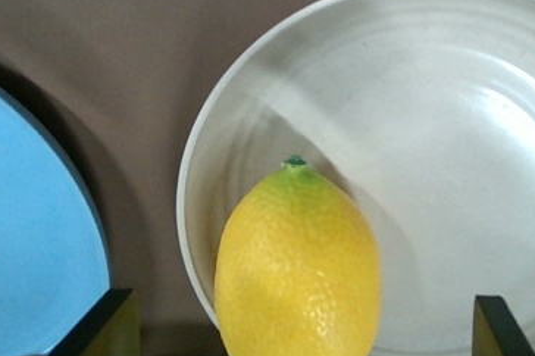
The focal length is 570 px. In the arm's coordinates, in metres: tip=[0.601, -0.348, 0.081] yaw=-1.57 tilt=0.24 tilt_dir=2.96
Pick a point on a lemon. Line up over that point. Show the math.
Lemon: at (297, 278)
Spot straight below the gripper: (315, 263)
Gap right in the image ≈ -0.006 m
Gap up in the image ≈ -0.005 m
Image right, in the arm's axes = (cos(yaw), sin(yaw)) = (cos(-1.57), sin(-1.57)) = (0.001, -1.000)
Image up, in the arm's axes = (-sin(yaw), cos(yaw)) = (1.000, 0.001)
Move = gap right × image right + gap up × image up = -0.006 × (0.001, -1.000) + (-0.005) × (1.000, 0.001) = (-0.005, 0.006) m
Target = tip + move = (0.601, -0.348) + (-0.005, 0.006) = (0.596, -0.342) m
Length of the move = √((-0.005)² + 0.006²) = 0.008 m
Lined up before the move (within 0.02 m)? 0.008 < 0.02, so yes
